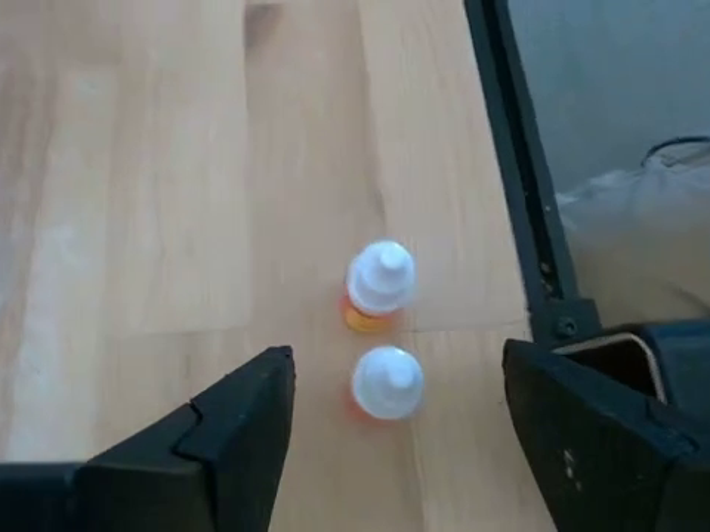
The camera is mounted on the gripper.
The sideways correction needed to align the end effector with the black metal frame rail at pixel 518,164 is 5.3 centimeters right.
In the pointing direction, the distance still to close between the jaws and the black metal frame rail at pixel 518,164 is 8.8 centimeters.
